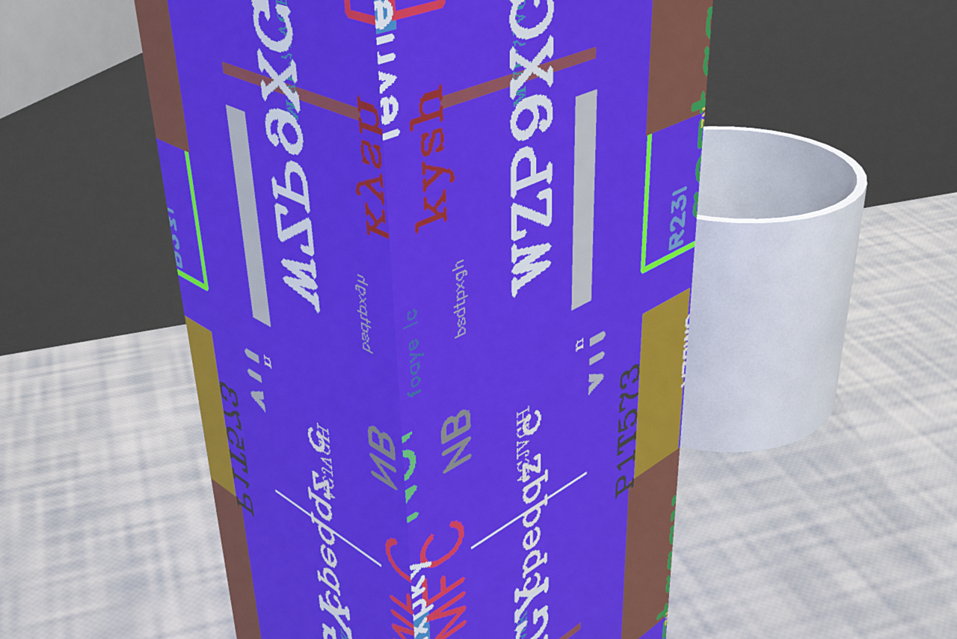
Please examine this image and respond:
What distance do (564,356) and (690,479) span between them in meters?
0.186

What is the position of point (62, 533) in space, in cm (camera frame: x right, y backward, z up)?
(-13.0, -36.8, -6.7)

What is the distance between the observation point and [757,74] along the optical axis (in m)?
3.207

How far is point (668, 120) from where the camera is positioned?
0.211 metres

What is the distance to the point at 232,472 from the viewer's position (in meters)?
0.240

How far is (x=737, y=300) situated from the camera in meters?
0.371

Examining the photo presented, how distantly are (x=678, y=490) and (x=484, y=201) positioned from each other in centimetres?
21.9

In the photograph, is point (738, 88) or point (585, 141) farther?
point (738, 88)

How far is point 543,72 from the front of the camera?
0.602 ft

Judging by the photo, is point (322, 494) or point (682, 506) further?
point (682, 506)

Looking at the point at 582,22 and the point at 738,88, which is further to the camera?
the point at 738,88

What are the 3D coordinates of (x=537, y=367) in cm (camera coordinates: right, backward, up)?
(1.0, -20.8, -0.8)

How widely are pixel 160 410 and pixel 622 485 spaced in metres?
0.236

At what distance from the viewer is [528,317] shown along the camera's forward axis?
20.2 cm

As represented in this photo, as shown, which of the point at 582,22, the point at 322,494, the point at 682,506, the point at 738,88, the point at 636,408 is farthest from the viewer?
the point at 738,88

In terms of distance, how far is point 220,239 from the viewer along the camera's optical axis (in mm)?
209

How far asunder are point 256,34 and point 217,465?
0.101 meters

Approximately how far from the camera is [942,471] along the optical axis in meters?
0.386

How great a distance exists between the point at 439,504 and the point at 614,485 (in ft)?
0.172

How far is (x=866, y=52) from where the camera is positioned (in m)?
3.370

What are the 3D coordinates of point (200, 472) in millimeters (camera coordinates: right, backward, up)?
(-93, -395, -51)

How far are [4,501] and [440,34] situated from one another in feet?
0.923

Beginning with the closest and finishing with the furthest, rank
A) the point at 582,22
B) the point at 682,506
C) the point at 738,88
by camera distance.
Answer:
the point at 582,22 → the point at 682,506 → the point at 738,88
